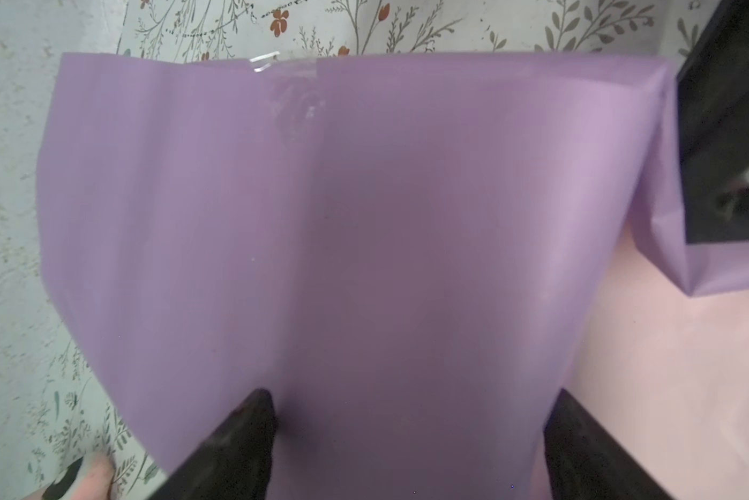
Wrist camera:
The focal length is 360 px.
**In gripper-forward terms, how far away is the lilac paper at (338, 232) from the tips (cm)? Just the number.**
1.3

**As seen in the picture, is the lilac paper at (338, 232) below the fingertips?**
no

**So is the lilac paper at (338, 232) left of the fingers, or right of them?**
left

